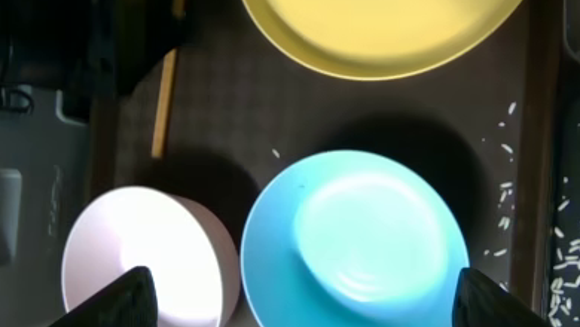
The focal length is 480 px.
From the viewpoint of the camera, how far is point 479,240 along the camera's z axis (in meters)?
0.266

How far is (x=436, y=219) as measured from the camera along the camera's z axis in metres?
0.263

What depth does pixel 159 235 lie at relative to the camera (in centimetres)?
32.4

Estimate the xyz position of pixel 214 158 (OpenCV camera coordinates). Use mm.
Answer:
(-50, -4, 327)

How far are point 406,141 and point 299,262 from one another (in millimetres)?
98

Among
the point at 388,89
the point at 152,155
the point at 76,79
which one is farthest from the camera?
the point at 152,155

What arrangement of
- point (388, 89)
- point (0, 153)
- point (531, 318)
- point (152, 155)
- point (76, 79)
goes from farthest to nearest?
point (152, 155) > point (0, 153) > point (388, 89) > point (76, 79) > point (531, 318)

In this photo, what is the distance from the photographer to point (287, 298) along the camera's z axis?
0.937 feet

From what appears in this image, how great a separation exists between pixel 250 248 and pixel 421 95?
13.1 cm

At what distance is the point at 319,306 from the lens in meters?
0.292

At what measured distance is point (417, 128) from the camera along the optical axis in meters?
0.277

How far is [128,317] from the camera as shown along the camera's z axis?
8.3 cm

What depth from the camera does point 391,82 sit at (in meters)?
0.282

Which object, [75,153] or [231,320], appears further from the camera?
[75,153]

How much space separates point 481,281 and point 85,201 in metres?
0.337

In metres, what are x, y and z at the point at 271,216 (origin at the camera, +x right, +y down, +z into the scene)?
(-0.010, 0.030, 0.281)

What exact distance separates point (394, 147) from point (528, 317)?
212 mm

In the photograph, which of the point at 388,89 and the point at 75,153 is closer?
the point at 388,89

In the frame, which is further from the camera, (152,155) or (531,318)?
(152,155)

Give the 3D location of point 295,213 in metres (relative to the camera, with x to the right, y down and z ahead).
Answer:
(0.003, 0.030, 0.296)

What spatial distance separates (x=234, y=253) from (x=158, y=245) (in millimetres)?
53

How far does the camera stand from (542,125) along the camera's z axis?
25.2cm

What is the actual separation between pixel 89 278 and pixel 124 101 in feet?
0.411
